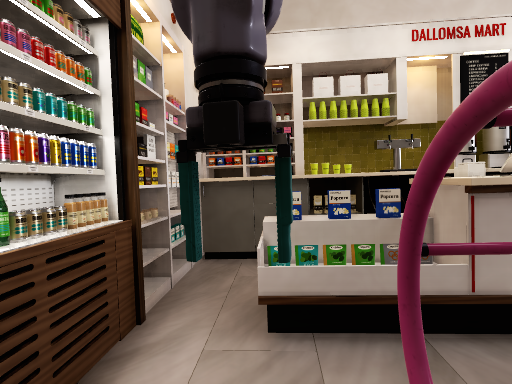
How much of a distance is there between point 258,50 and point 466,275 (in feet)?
5.768

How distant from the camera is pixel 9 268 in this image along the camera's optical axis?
3.302 feet

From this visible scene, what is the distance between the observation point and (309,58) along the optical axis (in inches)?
137.89

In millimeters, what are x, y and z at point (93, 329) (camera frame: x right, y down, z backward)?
(-802, 679, -1445)

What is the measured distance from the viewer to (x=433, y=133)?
12.600 ft

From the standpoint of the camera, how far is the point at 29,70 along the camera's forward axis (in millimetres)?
1391

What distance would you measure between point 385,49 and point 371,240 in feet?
8.642

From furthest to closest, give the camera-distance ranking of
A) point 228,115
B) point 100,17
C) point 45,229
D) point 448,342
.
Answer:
point 100,17
point 448,342
point 45,229
point 228,115

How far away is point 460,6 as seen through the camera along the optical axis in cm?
376.2

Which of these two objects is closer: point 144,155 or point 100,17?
point 100,17

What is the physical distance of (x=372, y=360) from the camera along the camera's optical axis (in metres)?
1.422

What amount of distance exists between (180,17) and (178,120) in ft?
9.510

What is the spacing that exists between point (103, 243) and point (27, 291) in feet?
1.623

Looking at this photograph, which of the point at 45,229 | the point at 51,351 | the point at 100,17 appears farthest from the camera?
the point at 100,17

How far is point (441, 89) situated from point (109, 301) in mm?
4365

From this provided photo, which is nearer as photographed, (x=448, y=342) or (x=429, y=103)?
(x=448, y=342)

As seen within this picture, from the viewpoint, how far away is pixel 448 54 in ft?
11.121

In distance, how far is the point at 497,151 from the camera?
10.519ft

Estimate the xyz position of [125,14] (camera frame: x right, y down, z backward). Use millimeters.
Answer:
(-799, -1086, -1791)

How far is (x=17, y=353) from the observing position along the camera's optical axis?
1027mm

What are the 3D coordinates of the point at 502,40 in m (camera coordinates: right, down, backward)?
(2.807, -1.725, -3.333)

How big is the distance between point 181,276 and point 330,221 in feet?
5.211
